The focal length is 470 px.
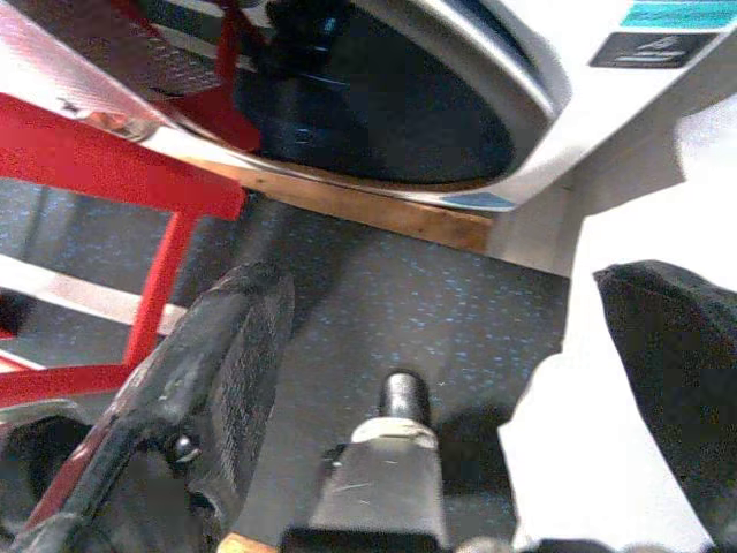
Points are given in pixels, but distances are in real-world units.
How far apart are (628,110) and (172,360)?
0.977ft

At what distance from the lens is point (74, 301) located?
27.68 inches

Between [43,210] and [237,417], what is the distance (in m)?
0.809

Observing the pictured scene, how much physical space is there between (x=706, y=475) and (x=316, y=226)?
617 mm

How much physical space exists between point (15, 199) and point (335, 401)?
58.0cm

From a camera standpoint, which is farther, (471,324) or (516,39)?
(471,324)

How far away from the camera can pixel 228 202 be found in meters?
0.645

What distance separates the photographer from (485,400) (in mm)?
633

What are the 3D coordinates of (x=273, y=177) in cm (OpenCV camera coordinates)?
(-15.3, -14.8, 74.9)

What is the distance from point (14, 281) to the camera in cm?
71.5

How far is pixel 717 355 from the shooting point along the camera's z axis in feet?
0.225

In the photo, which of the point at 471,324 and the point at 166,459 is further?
the point at 471,324

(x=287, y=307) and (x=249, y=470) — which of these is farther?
(x=287, y=307)

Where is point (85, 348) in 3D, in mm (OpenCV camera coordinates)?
(-427, 118, 700)

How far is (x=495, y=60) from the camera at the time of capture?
0.686 ft

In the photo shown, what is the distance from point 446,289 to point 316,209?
24.7cm

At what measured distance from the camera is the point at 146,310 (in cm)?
54.8

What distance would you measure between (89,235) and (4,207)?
14.9 cm

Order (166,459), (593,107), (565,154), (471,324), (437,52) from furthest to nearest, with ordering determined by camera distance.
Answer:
(471,324) → (565,154) → (593,107) → (437,52) → (166,459)

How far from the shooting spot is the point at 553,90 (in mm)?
254

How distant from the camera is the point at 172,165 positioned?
0.529 m

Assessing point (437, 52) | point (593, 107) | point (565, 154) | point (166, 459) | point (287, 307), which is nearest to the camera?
point (166, 459)

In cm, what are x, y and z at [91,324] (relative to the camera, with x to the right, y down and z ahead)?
(-41.8, 8.1, 69.9)
